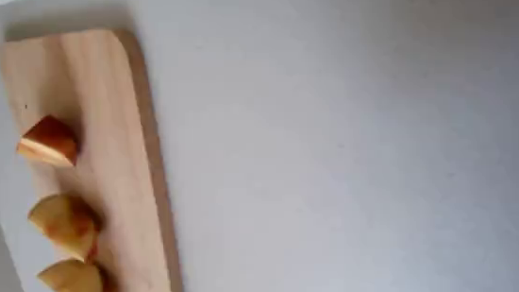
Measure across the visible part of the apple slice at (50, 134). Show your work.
Physical span ≈ 2.9 cm
Edges: (44, 161), (55, 118)
Apparent span = √((55 - 44)² + (161 - 118)²) = 44 px
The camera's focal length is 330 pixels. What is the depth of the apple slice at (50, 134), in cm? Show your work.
Depth = focal length × physical span / apparent span = 330 × 2.9 / 44 = 21.8 cm
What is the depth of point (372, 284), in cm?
13.9
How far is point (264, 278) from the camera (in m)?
0.172
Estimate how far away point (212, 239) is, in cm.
18.4
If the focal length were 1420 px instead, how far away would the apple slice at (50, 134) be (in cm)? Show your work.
Depth = focal length × physical span / apparent span = 1420 × 2.9 / 44 = 93.6 cm
